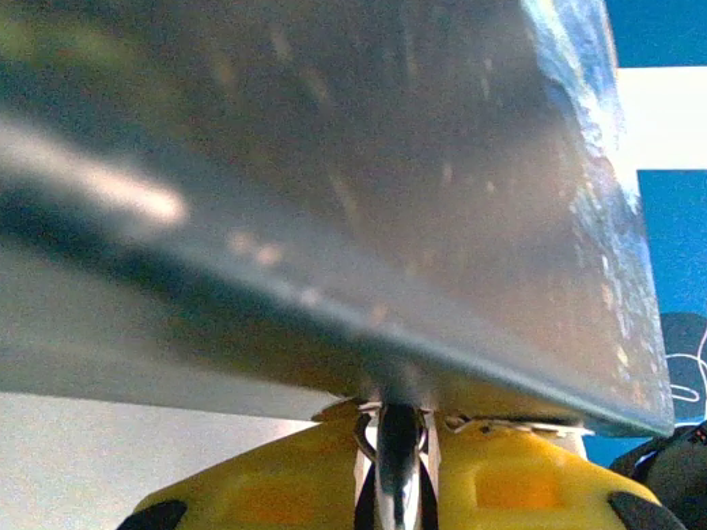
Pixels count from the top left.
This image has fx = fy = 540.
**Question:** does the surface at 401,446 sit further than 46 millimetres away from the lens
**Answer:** Yes

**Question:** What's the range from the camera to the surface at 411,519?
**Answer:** About 65 millimetres

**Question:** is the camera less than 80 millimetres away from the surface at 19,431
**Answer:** No

